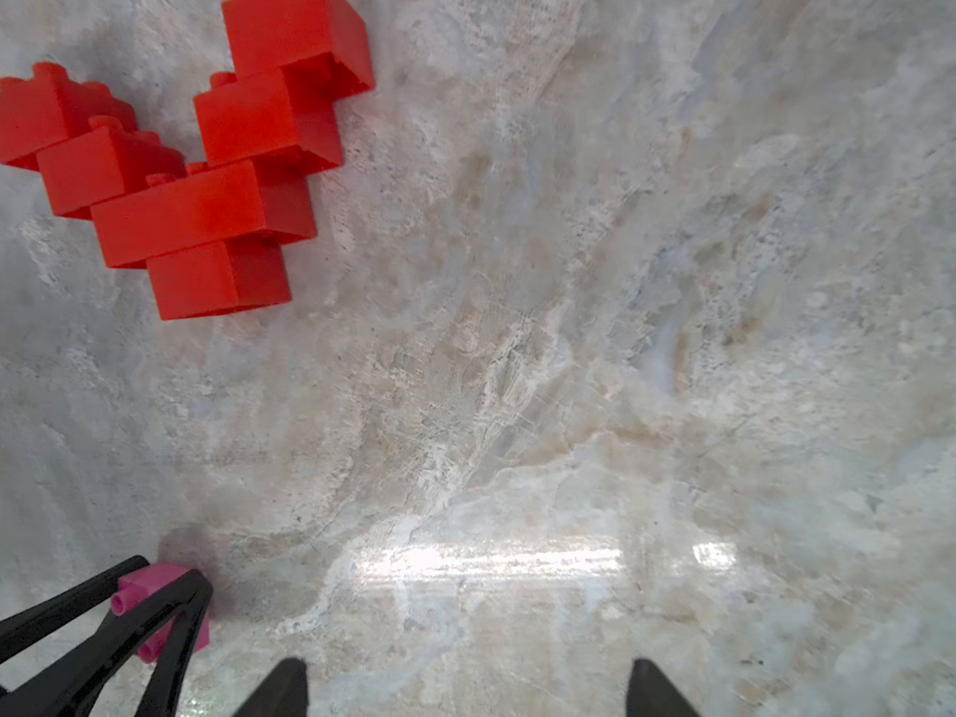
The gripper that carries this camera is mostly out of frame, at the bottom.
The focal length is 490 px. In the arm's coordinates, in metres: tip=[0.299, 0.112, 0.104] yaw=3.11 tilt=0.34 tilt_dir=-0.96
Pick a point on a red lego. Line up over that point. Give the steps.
Red lego: at (295, 27)
Spot straight below the gripper: (530, 501)
Gap right in the image ≈ -0.066 m
Gap up in the image ≈ 0.139 m
Image right, in the arm's axes = (cos(yaw), sin(yaw)) = (cos(3.11), sin(3.11)) = (-1.000, 0.032)
Image up, in the arm's axes = (-sin(yaw), cos(yaw)) = (-0.032, -1.000)
Move = gap right * image right + gap up * image up = -0.066 * (-1.000, 0.032) + 0.139 * (-0.032, -1.000) = (0.062, -0.141) m
Goal = tip + move = (0.299, 0.112) + (0.062, -0.141) = (0.361, -0.029) m
Length of the move = sqrt(0.062^2 + (-0.141)^2) = 0.154 m
Lined up before the move (within 0.02 m)? 0.154 >= 0.02, so no
